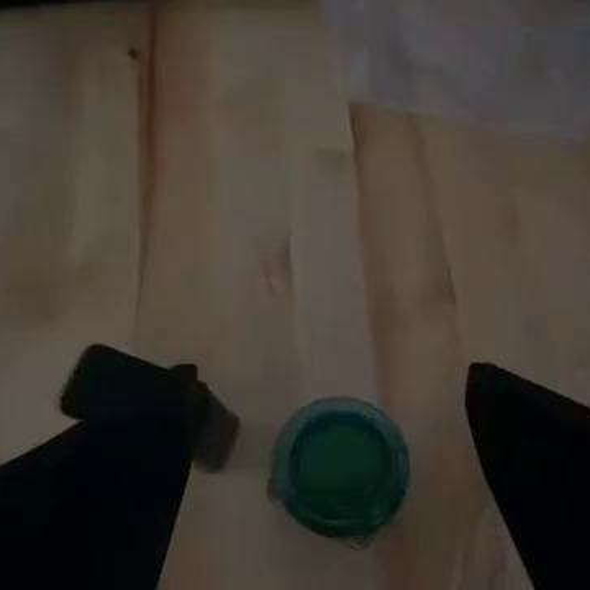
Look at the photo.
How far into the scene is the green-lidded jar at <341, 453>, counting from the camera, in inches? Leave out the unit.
6.8

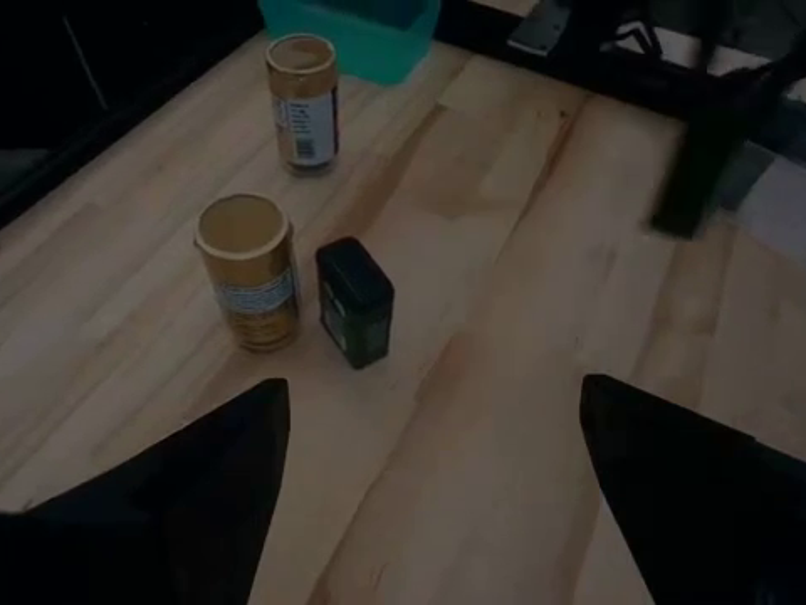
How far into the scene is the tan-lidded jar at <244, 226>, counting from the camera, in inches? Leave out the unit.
13.3

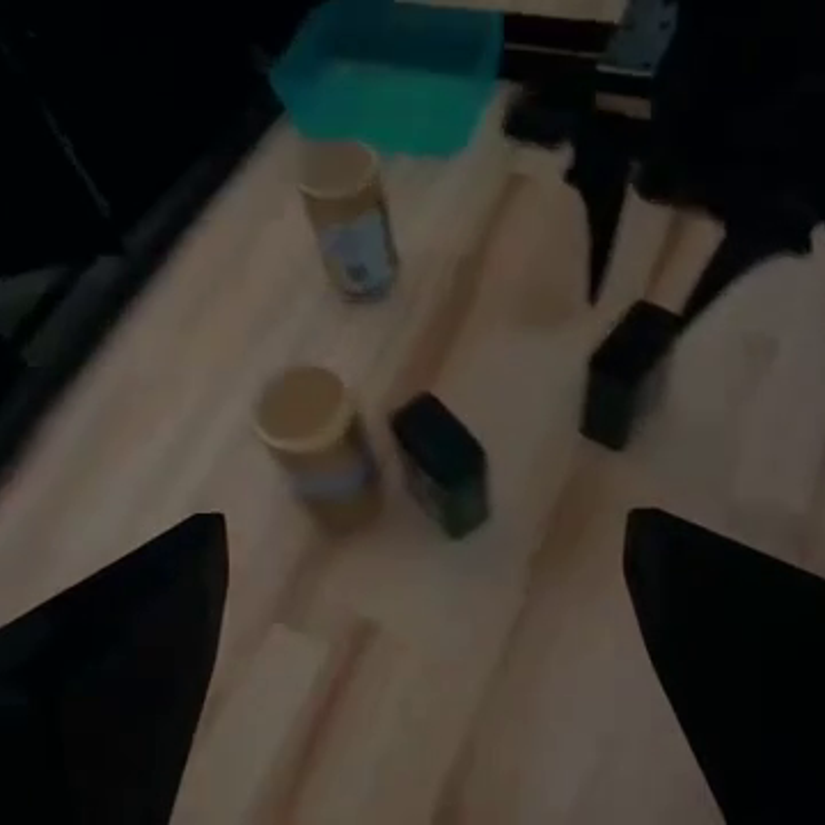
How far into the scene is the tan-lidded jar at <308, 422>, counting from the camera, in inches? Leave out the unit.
15.9

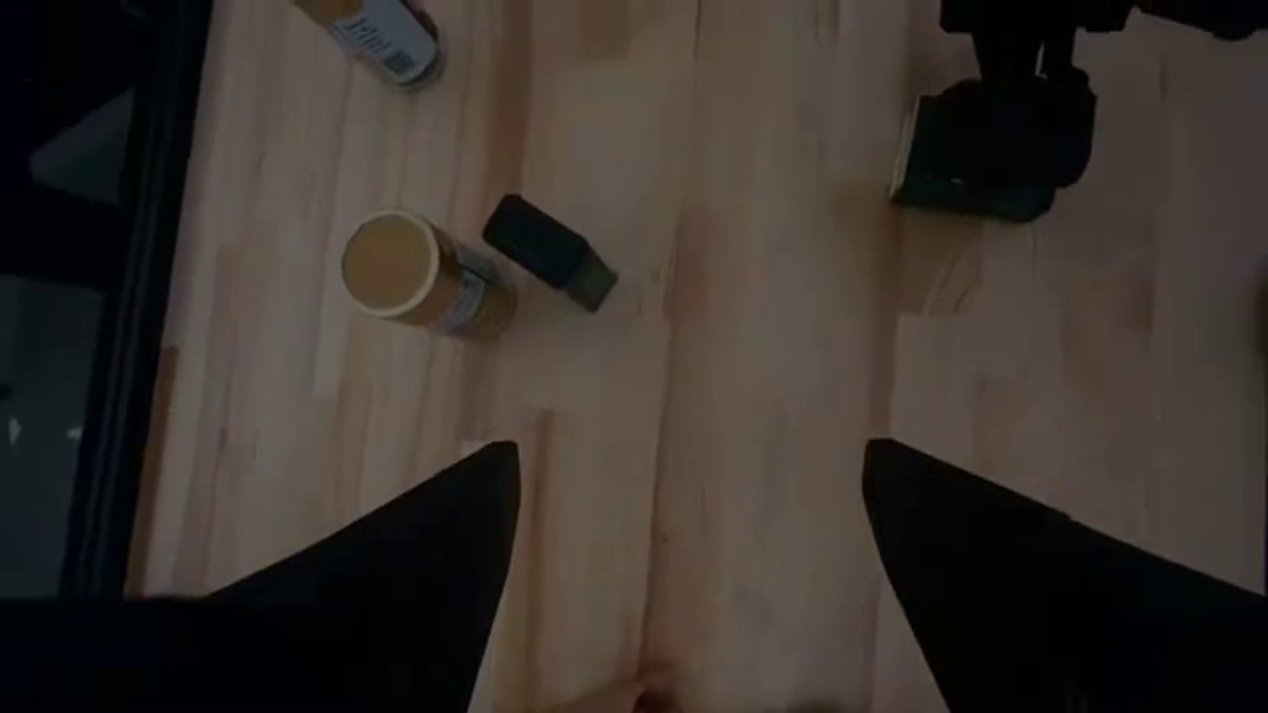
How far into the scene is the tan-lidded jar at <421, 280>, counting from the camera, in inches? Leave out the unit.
12.9

